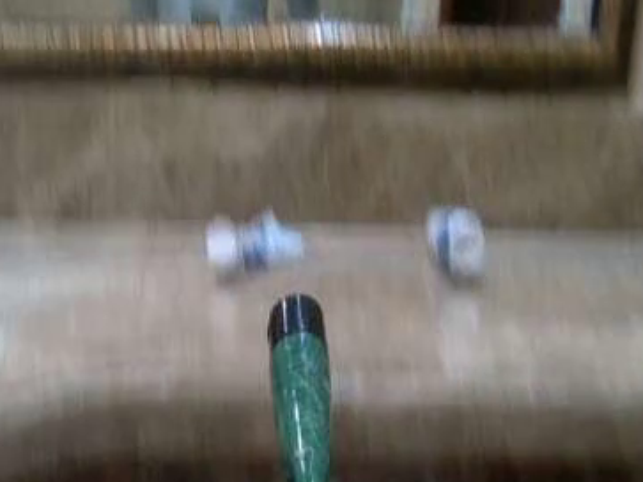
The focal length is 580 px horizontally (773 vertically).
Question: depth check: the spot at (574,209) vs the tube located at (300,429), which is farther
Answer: the spot at (574,209)

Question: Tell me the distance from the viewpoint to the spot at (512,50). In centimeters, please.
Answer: 68.8 centimeters

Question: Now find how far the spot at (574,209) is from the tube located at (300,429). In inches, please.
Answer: 24.4 inches

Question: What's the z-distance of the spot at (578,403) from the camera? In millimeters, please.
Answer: 342 millimeters

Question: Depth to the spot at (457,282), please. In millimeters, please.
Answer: 534 millimeters

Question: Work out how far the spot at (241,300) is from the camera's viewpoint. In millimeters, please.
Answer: 457 millimeters

